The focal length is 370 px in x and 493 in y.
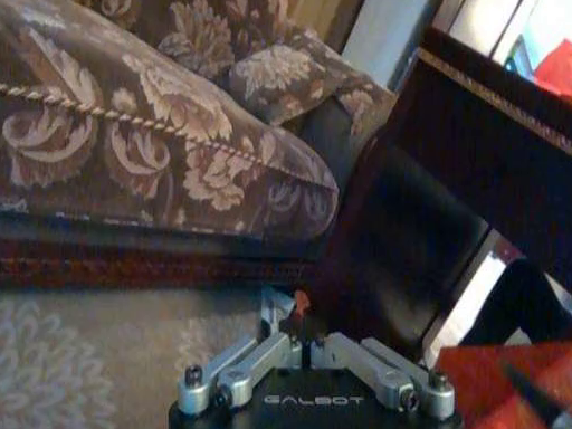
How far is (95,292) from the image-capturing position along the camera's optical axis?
3.111ft

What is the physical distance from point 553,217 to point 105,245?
0.884 m

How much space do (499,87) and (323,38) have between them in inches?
111.81

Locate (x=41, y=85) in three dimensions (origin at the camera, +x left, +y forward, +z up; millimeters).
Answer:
(398, 586, 158)

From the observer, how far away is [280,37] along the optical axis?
65.11 inches

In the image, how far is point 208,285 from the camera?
1.129 meters

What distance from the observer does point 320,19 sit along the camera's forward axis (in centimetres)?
318.8

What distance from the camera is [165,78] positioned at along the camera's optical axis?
2.793 feet

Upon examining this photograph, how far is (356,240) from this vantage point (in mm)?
742

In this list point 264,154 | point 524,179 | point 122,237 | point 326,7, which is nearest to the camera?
point 524,179

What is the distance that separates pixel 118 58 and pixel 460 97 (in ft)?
2.217

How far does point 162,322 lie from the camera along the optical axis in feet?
3.321

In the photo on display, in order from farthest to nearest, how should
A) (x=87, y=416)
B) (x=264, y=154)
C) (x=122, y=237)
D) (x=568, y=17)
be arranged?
(x=568, y=17) > (x=264, y=154) > (x=122, y=237) > (x=87, y=416)

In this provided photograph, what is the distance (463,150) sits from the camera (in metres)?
0.616

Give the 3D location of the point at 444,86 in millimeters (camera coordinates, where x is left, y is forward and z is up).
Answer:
(-280, 642, 171)

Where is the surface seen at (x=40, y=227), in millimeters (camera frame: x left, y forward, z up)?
(510, 751, -20)

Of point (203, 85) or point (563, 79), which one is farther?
point (203, 85)

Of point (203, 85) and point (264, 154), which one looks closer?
point (264, 154)

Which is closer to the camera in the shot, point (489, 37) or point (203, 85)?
point (203, 85)

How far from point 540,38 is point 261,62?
2.198m

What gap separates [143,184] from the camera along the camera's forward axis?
0.743 metres

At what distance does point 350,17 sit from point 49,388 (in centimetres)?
297.5

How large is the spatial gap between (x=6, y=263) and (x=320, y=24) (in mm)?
2960
